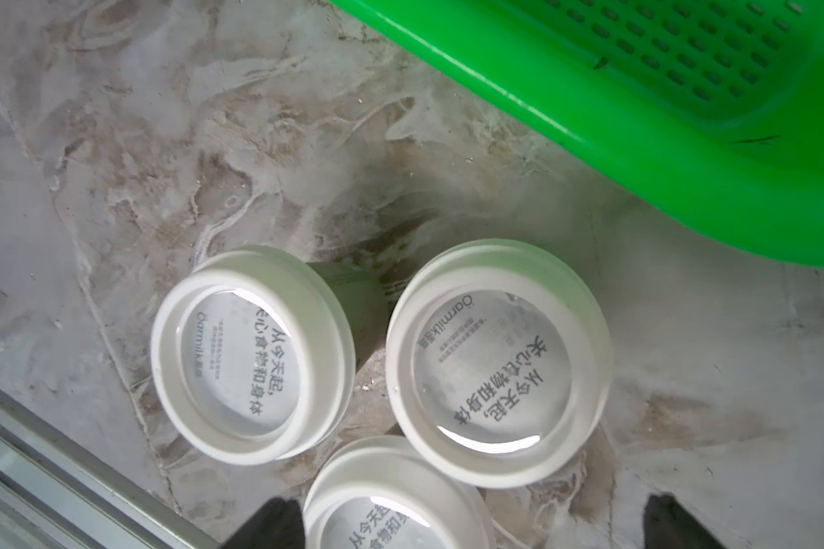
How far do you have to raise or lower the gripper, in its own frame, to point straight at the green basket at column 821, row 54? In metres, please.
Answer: You'd move 0.081m up.
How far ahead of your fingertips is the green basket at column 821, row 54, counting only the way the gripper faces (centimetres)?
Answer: 11.6cm more.
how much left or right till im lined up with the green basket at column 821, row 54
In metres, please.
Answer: Approximately 0.126m to the right.
